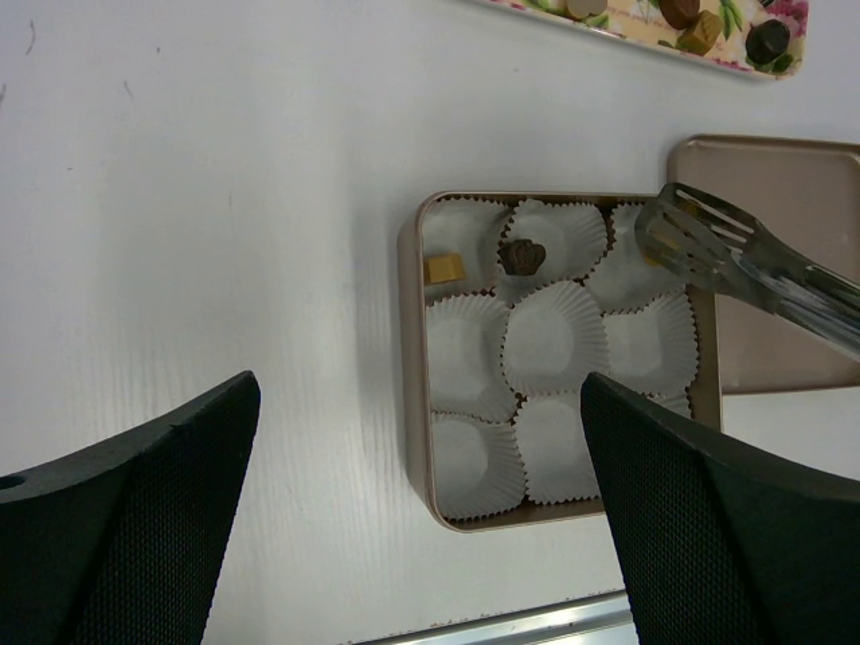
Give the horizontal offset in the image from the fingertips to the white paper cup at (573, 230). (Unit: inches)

right: 3.8 inches

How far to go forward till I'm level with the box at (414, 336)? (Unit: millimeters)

approximately 104 millimeters

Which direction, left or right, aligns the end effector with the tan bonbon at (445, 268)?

right

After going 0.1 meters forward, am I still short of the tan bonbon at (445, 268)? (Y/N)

Y

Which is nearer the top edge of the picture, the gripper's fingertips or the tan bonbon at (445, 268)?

the tan bonbon at (445, 268)

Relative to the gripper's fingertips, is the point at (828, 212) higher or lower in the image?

higher

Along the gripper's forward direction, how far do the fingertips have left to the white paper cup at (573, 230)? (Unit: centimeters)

approximately 18.0 centimeters

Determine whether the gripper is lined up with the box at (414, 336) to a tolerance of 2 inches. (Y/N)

N

